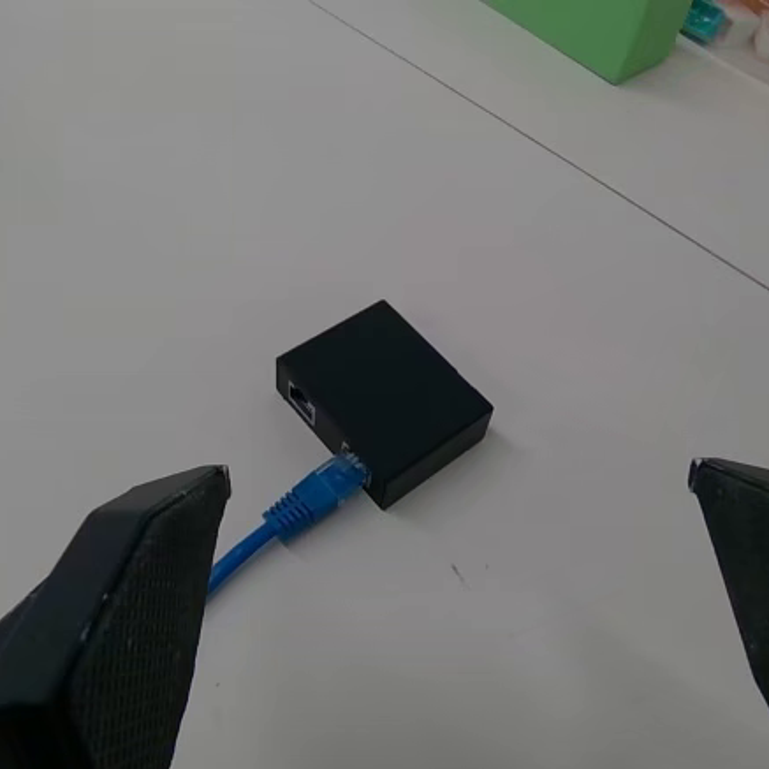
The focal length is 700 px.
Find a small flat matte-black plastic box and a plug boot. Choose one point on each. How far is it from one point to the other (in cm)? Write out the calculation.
Small flat matte-black plastic box: pixel (386, 423), depth: about 19.4 cm
Plug boot: pixel (310, 497), depth: about 18.5 cm
Difference across the image: about 2.8 cm
Depth difference = 19.4 - 18.5 = 0.9 cm
Distance = sqrt(difference across the image^2 + depth difference^2) = sqrt(2.8^2 + 0.9^2) = 2.9 cm
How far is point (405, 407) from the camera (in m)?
0.197
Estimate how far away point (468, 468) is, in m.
0.210
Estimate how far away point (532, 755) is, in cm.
15.5
